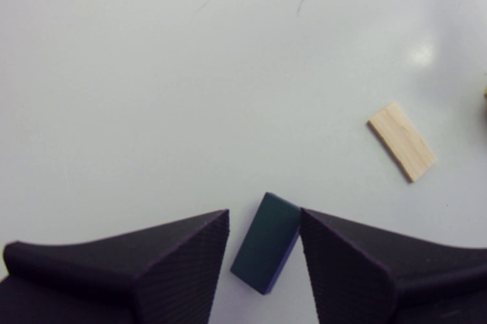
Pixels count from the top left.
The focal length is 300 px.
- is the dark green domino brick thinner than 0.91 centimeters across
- Nope.
